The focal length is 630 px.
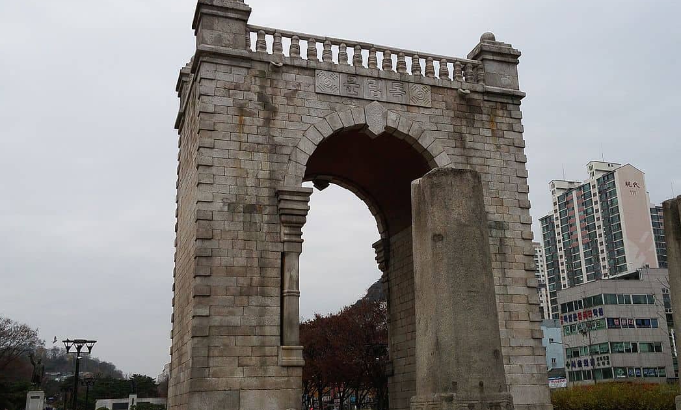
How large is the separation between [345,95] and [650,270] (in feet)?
172

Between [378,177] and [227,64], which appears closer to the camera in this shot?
[227,64]

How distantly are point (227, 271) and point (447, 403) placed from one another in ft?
29.3

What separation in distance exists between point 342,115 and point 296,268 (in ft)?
14.4

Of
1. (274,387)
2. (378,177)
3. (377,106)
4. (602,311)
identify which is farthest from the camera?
(602,311)

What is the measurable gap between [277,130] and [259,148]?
2.38 feet

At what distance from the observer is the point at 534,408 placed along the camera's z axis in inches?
634

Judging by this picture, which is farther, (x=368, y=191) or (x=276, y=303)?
(x=368, y=191)

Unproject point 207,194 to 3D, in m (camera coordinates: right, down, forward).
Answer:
(-3.20, -0.24, 15.20)

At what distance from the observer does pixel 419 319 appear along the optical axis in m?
7.71

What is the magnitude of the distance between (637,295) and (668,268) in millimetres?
52106

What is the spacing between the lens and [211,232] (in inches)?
590

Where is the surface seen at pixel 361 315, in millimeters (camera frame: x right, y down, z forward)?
(1436, 7593, 43280)

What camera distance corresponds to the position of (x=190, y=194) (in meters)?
16.7

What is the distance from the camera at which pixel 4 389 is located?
55.1 m

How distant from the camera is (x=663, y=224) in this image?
32.0 ft

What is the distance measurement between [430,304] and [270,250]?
8.50 metres

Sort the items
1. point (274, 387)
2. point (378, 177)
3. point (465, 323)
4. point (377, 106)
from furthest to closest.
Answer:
point (378, 177) > point (377, 106) > point (274, 387) > point (465, 323)

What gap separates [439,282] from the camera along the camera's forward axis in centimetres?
736

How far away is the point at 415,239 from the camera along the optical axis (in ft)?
26.7

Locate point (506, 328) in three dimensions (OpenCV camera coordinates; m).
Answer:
(4.40, 3.29, 16.55)

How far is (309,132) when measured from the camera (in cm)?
1658

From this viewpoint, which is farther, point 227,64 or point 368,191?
point 368,191
